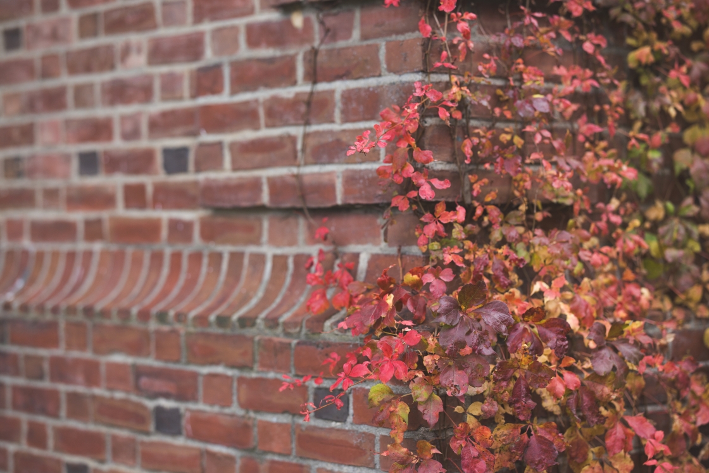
How far back from the lens is the red brick at (335, 445)?

1.91 m

